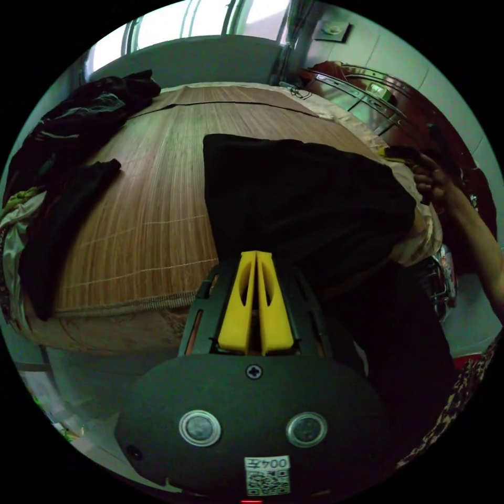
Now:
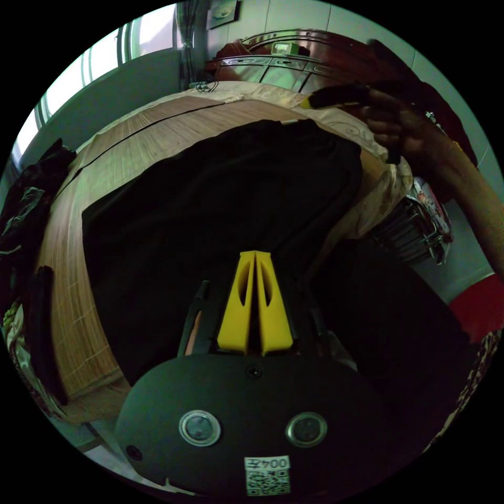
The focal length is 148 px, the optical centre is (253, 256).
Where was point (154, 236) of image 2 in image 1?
[293, 191]
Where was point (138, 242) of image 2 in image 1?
[277, 188]
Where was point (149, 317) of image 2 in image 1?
[280, 248]
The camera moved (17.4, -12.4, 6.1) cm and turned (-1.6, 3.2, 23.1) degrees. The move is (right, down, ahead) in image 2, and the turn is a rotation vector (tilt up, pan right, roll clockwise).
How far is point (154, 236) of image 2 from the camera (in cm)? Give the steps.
Same point in image 1: (293, 191)
Lens distortion: too large to triangulate
Estimated depth ≈ 21.7 cm
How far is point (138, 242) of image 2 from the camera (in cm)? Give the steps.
Same point in image 1: (277, 188)
Lens distortion: too large to triangulate
Estimated depth ≈ 21.1 cm
